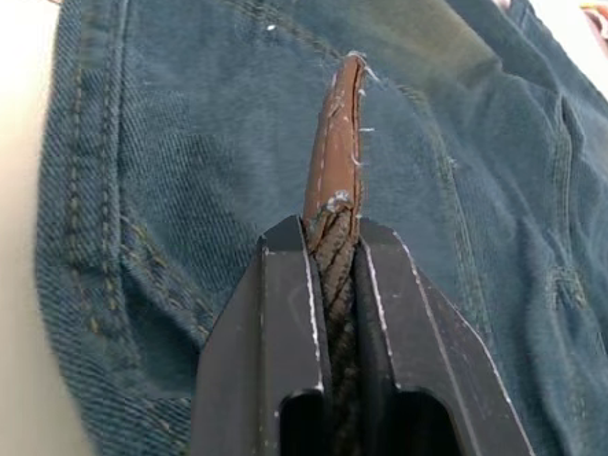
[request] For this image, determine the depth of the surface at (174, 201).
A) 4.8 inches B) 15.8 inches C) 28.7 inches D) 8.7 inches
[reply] A
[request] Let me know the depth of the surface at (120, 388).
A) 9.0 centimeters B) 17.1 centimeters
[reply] A
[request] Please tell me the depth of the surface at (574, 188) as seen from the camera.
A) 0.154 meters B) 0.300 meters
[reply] B
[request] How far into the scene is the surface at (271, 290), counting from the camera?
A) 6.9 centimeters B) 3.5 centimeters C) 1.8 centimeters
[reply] A
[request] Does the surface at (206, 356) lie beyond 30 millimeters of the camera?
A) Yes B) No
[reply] A
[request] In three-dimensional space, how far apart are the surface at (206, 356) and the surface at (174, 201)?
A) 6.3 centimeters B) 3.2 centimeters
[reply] A
